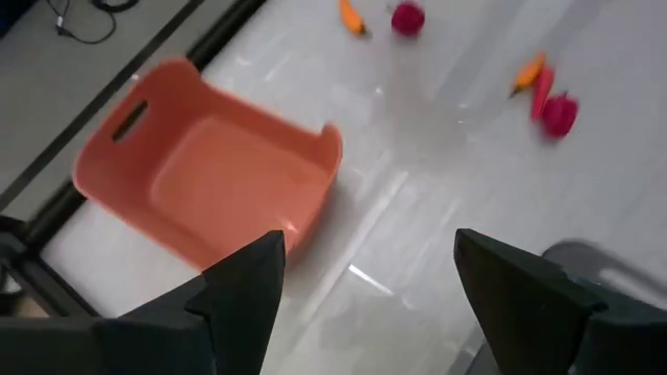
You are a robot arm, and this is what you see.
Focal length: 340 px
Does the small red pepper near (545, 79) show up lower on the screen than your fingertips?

No

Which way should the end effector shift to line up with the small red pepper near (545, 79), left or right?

Right

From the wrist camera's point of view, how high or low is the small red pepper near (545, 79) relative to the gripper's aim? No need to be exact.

Up by 2 in

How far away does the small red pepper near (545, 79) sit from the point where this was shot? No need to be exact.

13 in

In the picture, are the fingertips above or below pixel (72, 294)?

Above

